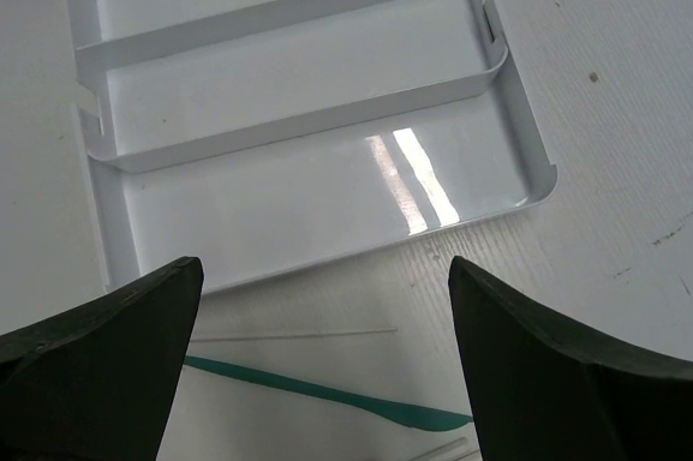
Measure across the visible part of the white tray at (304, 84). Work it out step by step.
Real size ≈ 27.1 cm
Edge pixels: (75, 112), (517, 76)
Size in pixels = √((517 − 75)² + (112 − 76)²) = 443 px
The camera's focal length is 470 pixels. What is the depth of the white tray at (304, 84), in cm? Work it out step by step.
Depth = focal length × real size ÷ size in pixels = 470 × 27.1 ÷ 443 = 28.8 cm
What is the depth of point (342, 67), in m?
0.32
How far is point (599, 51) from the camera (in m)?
0.31
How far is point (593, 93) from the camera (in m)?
0.31
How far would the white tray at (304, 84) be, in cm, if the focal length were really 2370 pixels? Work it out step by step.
Depth = focal length × real size ÷ size in pixels = 2370 × 27.1 ÷ 443 = 145.0 cm
